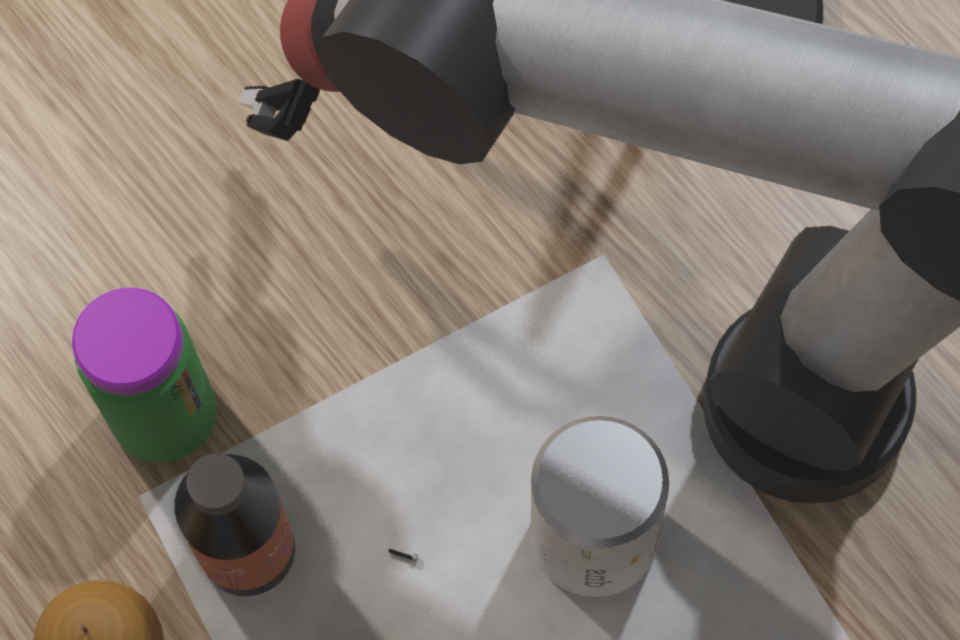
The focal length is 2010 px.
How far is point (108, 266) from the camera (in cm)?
124.6
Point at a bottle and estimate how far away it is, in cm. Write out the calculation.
Position in the image: (235, 524)
Endpoints: (190, 546), (280, 501)
Span in pixels = √((280 − 190)² + (546 − 501)²) = 101 px
Physical span ≈ 5.4 cm
Distance from the camera = focal length × physical span ÷ span in pixels = 2010 × 5.4 ÷ 101 = 107.5 cm
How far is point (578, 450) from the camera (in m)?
1.076
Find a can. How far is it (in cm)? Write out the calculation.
Position in the image: (597, 505)
Endpoints: (531, 506), (665, 506)
Span in pixels = 665 − 531 = 134 px
Physical span ≈ 7.1 cm
Distance from the camera = focal length × physical span ÷ span in pixels = 2010 × 7.1 ÷ 134 = 106.5 cm
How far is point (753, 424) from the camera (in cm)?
112.2
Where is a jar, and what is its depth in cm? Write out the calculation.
Position in the image: (144, 374)
Endpoints: (92, 398), (196, 351)
Span in pixels = √((196 − 92)² + (398 − 351)²) = 114 px
Physical span ≈ 6.3 cm
Distance from the camera = focal length × physical span ÷ span in pixels = 2010 × 6.3 ÷ 114 = 111.1 cm
